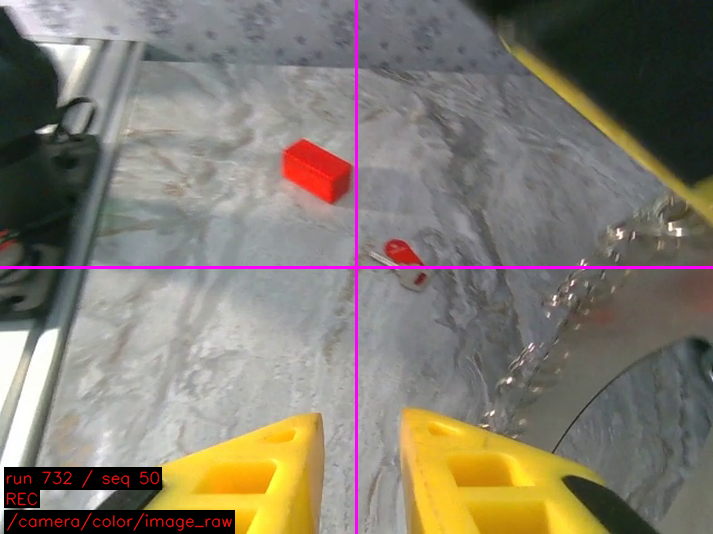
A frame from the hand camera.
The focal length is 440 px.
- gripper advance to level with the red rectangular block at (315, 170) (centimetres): 31.1
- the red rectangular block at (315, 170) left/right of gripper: left
